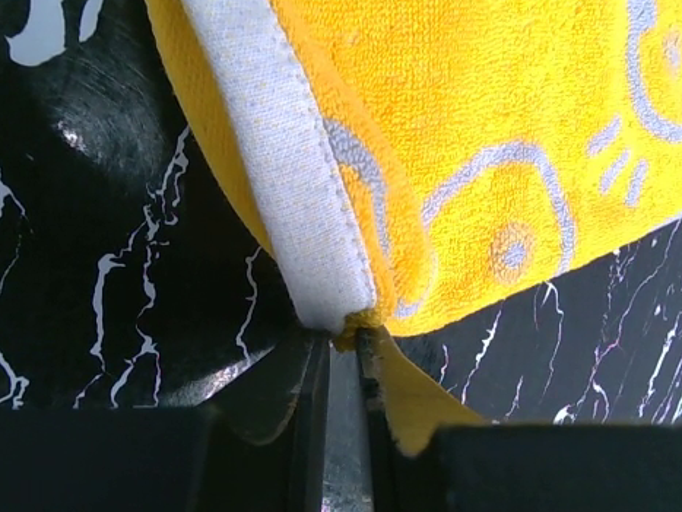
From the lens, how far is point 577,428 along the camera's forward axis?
0.111 feet

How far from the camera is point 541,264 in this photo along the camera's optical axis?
0.618 ft

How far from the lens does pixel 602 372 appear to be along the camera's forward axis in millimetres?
279

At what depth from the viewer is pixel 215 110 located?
115mm

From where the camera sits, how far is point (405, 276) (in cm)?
14.8

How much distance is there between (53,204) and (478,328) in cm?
14.5

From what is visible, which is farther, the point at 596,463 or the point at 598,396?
the point at 598,396

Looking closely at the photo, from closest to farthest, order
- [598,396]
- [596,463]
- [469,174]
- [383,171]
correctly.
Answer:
[596,463]
[383,171]
[469,174]
[598,396]

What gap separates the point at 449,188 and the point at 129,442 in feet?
0.434

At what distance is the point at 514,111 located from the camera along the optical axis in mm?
166

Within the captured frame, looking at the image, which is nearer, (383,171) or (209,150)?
(209,150)

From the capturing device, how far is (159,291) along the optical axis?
0.406 ft

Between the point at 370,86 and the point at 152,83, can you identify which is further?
the point at 370,86

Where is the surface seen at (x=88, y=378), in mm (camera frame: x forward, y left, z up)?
(119, 53, -26)

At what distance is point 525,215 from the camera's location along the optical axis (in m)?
0.179

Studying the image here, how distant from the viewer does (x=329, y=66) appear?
126 mm

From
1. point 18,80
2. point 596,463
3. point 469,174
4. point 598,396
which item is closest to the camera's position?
point 596,463

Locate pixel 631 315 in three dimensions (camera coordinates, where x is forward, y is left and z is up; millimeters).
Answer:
(282, -146, -30)

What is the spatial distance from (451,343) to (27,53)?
149 millimetres

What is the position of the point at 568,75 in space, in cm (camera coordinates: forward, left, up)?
(17.8, -7.2, 5.7)

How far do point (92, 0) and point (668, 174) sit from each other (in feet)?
0.714

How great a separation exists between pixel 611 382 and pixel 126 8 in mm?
282

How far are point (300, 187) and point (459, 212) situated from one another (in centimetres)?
5.8
